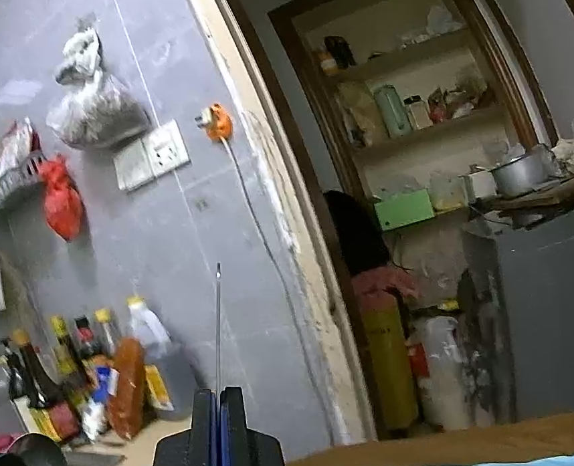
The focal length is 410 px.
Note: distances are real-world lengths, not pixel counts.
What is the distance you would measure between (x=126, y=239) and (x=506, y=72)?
67.24 inches

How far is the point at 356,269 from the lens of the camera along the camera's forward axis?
1771 mm

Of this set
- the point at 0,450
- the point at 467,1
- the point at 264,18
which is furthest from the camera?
the point at 264,18

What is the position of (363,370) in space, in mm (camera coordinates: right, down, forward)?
(156, 262, 765)

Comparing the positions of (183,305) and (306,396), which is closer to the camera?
(306,396)

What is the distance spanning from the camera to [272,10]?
1.90 meters

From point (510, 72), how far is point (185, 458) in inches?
77.74

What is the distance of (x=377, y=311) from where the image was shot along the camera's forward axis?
5.117ft

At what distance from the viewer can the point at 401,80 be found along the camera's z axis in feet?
6.17

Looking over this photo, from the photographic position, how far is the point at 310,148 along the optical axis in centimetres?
195.9

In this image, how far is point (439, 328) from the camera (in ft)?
5.14

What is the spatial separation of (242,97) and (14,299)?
30.32 inches

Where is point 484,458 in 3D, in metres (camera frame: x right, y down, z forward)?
(0.209, 0.210, 0.333)

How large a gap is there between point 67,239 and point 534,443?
0.91 metres

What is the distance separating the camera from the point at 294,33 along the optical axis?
1908mm

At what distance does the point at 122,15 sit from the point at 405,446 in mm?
935

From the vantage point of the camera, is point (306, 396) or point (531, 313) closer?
point (306, 396)

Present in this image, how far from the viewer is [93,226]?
0.85 meters

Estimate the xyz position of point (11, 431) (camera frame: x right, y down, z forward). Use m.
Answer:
(-0.667, 0.479, 0.757)

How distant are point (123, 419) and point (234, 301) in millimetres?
314

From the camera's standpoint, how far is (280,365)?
0.74m

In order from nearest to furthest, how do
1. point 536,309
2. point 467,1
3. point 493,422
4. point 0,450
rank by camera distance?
point 0,450 < point 536,309 < point 493,422 < point 467,1
